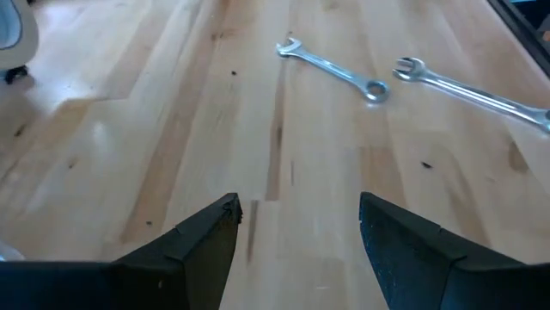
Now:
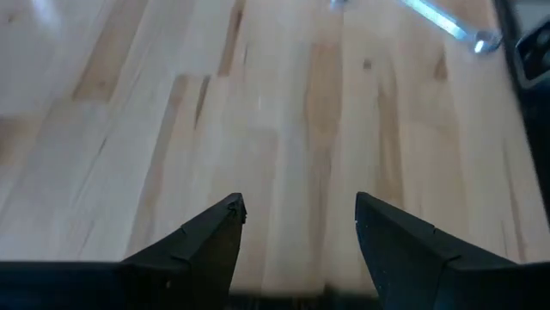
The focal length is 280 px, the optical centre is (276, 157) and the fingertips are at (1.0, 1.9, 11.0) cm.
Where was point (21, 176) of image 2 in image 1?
out of view
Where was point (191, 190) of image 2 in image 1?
out of view
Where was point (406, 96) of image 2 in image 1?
[485, 195]
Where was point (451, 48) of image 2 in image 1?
[519, 134]
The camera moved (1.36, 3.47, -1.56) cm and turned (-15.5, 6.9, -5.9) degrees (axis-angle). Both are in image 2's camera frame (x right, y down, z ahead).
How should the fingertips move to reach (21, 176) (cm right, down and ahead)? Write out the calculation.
Match in image 1: out of view, so can't triangulate
Depth ≈ 18.8 cm
Right of the camera ≈ -17.4 cm
Down from the camera ≈ 1.3 cm
From the fingertips = (right, down, depth) - fingertips = (-17.4, 1.3, 18.8) - (1.0, 1.9, 11.0) = (-18.4, -0.6, 7.8) cm
Is that point where the fingertips would close? no
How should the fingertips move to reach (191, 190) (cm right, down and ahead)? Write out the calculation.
Match in image 1: out of view, so can't triangulate
Depth ≈ 18.8 cm
Right of the camera = (x - centre x) × depth / focal length = (191 - 276) × 18.8 / 280 = -5.7 cm
Down from the camera = (y - centre y) × depth / focal length = (190 - 157) × 18.8 / 280 = 2.2 cm
From the fingertips = (right, down, depth) - fingertips = (-5.7, 2.2, 18.8) - (1.0, 1.9, 11.0) = (-6.7, 0.3, 7.8) cm
Is that point where the fingertips would close? no
